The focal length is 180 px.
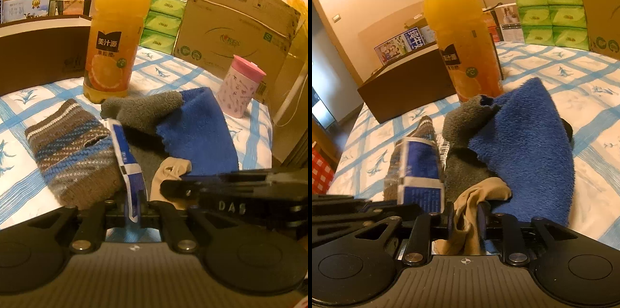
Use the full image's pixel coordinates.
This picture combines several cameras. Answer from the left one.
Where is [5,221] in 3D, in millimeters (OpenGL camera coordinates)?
(-147, -71, -125)

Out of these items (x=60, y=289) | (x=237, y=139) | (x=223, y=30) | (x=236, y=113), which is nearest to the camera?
(x=60, y=289)

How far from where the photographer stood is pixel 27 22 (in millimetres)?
306

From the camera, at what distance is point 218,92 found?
417mm

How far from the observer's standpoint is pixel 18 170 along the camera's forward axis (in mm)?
167

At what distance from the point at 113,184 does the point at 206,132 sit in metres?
0.134

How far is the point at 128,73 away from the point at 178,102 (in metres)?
0.132

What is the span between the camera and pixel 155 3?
51.0 cm

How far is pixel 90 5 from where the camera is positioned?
57.5 cm

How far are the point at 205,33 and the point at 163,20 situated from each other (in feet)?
0.556

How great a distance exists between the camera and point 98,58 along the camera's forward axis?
0.242m

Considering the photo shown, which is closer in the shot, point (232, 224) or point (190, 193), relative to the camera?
point (232, 224)

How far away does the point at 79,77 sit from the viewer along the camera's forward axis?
0.341 m

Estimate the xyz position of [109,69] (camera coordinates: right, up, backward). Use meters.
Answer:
(-0.069, 0.134, -0.256)

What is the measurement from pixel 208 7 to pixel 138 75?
1.306ft

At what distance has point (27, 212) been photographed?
14.2cm

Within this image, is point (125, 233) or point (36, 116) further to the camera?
point (36, 116)
